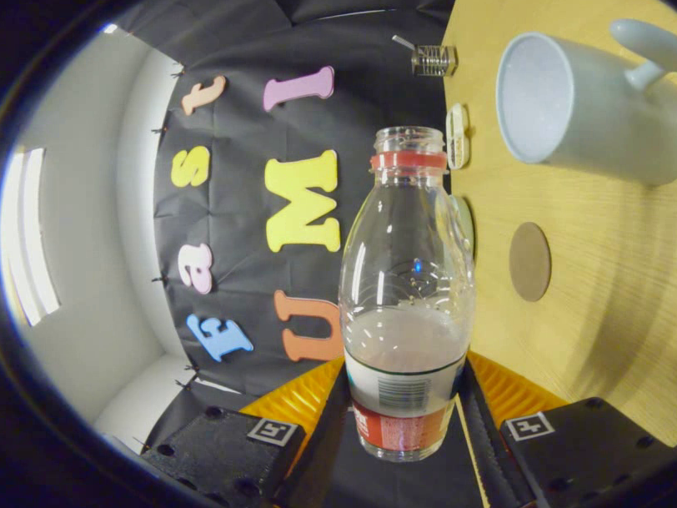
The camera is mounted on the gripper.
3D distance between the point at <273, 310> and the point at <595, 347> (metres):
1.048
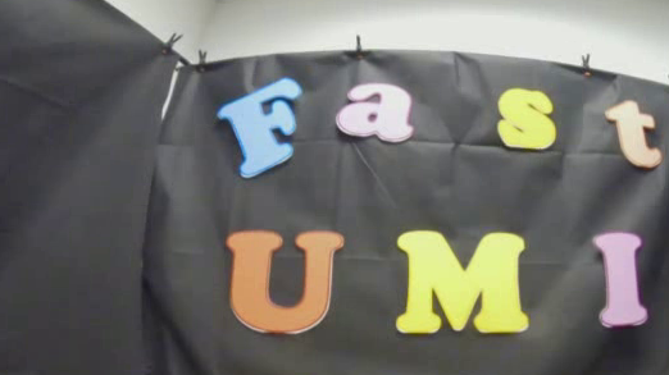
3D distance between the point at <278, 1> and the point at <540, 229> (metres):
2.144
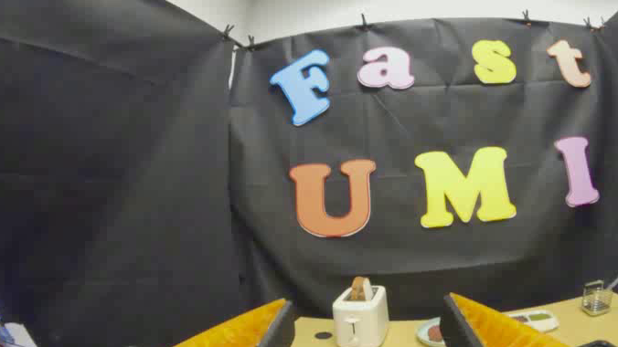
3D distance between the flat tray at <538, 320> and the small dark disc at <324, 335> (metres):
0.661
